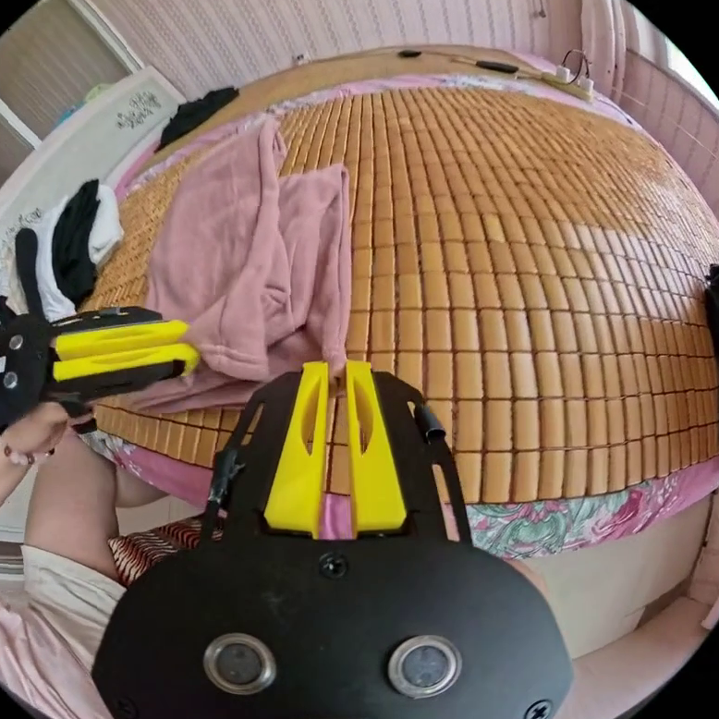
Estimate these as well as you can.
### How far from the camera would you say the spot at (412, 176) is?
Estimated at 28.9 centimetres.

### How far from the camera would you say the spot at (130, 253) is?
Estimated at 39.9 centimetres.

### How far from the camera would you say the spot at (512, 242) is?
Estimated at 23.0 centimetres.

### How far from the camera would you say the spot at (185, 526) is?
Estimated at 34.8 centimetres.

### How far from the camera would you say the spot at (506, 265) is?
Estimated at 22.2 centimetres.

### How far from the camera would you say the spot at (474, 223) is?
Estimated at 24.4 centimetres.

